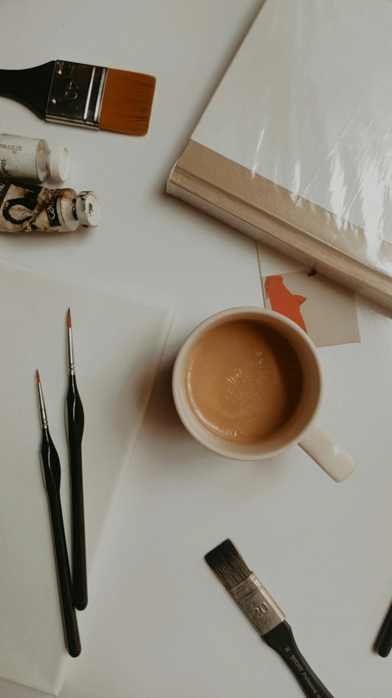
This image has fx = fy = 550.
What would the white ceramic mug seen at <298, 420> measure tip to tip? 4.4 inches.
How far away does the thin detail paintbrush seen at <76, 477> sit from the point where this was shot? 12.6 inches.
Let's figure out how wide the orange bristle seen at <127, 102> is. 1.5 inches.
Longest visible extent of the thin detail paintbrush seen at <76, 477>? 6.8 inches.
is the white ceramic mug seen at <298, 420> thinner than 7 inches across Yes.
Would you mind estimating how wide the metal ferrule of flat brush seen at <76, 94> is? 1.5 inches.
